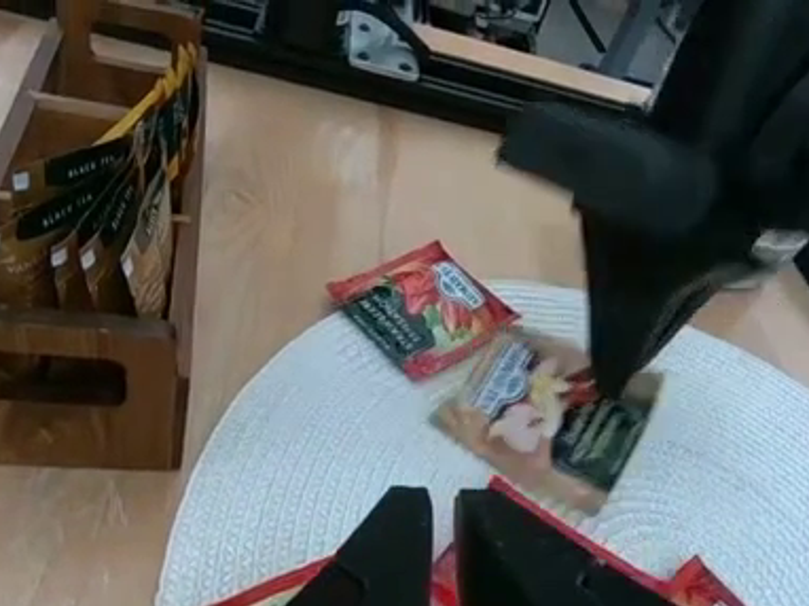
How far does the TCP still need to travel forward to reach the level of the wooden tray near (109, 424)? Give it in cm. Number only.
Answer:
10.1
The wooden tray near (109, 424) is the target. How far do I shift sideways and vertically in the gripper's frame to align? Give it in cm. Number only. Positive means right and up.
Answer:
(-9.5, -3.2)
